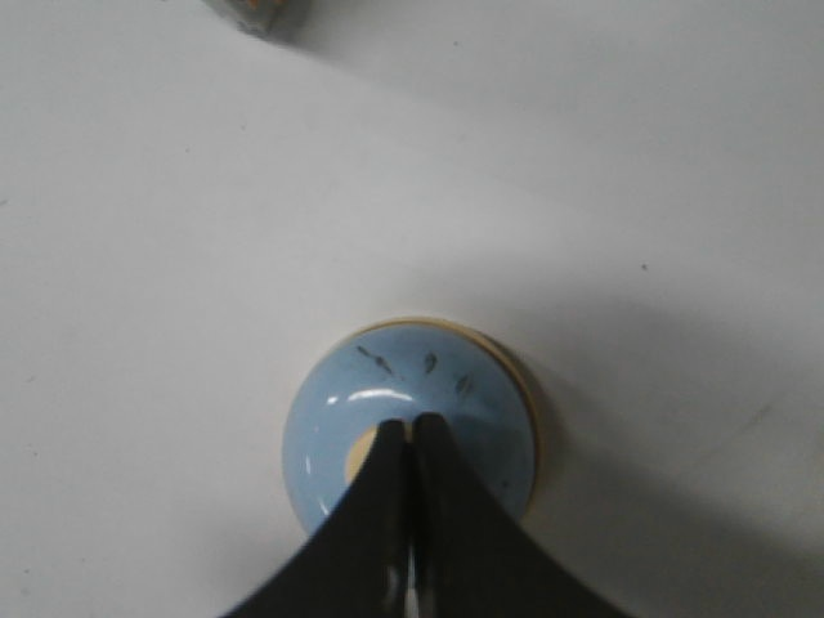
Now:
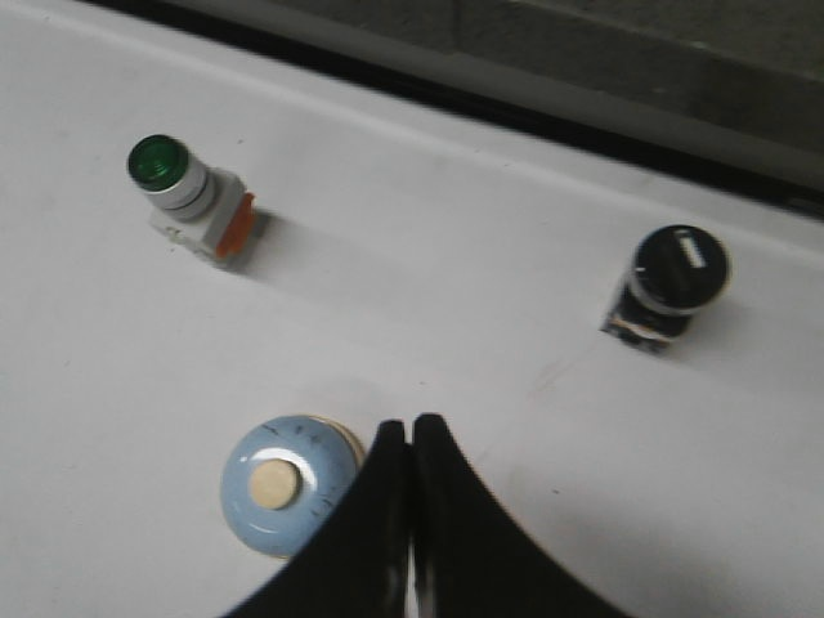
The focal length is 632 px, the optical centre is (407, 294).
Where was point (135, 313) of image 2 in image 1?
[106, 118]
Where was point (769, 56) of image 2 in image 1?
out of view
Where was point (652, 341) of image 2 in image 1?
out of view
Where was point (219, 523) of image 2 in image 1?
[277, 493]
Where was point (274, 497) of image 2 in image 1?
hidden
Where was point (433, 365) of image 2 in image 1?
[669, 229]
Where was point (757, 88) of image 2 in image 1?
out of view
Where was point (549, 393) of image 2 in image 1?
out of view
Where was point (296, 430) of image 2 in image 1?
[426, 365]
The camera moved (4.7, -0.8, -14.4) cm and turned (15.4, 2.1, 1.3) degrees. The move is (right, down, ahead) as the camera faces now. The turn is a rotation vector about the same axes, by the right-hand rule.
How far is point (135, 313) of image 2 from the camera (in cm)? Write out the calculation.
Same point in image 1: (106, 118)
Lens distortion: small
Corrected for the turn = (106, 118) rotated by (-15.4, -2.1, -1.3) degrees = (86, 298)
Parallax in x = 86 - 135 = -49 px
Pixels from centre = 86 - 407 = -321 px
Depth = (focal length · move right - pixels from centre · move ahead) / parallax = (632 · 4.7 - (-321) · (-14.4)) / (-49) = (2970.4 - 4622.4) / (-49) = -1652 / (-49) = 33.7 cm
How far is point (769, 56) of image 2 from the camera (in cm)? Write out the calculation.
Same point in image 1: out of view, so can't triangulate
Estimated depth ≈ 23.3 cm
